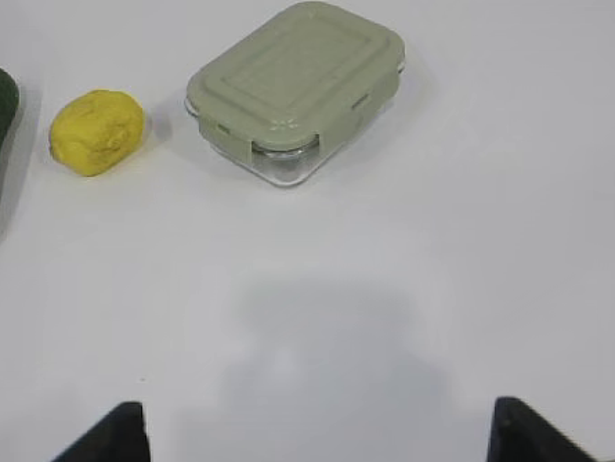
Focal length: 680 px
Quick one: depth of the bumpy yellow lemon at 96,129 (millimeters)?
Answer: 450 millimeters
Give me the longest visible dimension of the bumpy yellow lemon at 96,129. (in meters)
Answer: 0.066 meters
